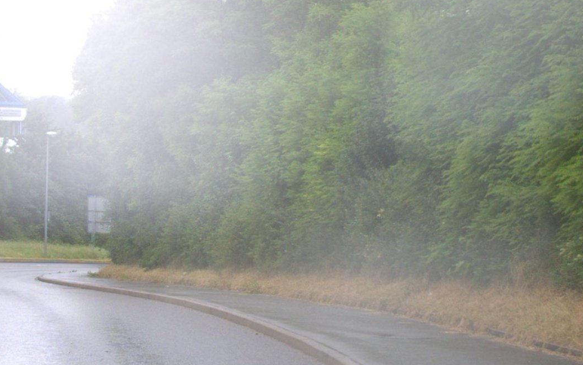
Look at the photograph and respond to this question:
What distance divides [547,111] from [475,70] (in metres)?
3.61

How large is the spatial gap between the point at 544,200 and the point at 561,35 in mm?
2173

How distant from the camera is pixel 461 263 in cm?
2864

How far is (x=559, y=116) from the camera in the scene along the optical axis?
76.7 ft

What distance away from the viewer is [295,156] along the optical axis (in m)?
43.6

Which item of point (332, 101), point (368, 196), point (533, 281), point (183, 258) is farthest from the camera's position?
point (183, 258)

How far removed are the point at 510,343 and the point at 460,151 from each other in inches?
308

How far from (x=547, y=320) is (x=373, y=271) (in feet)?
35.2

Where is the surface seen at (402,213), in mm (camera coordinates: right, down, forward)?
(1880, 533, 32348)

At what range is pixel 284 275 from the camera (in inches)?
1711

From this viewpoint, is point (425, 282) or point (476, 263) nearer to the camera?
point (476, 263)

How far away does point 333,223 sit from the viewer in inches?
1538

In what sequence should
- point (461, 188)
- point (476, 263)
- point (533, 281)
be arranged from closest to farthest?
1. point (533, 281)
2. point (476, 263)
3. point (461, 188)

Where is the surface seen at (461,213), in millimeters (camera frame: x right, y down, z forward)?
(2515, 453, 28254)

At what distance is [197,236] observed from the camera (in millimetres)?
54889

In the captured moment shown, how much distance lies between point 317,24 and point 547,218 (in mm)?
33338

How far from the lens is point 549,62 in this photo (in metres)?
26.3

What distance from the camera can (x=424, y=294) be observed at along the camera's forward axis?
1153 inches

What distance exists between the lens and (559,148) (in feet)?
75.2

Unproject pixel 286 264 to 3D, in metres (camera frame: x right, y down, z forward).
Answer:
(-0.12, 1.90, 44.66)

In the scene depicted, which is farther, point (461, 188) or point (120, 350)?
point (461, 188)

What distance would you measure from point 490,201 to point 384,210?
743cm

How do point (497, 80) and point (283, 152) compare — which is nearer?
point (497, 80)
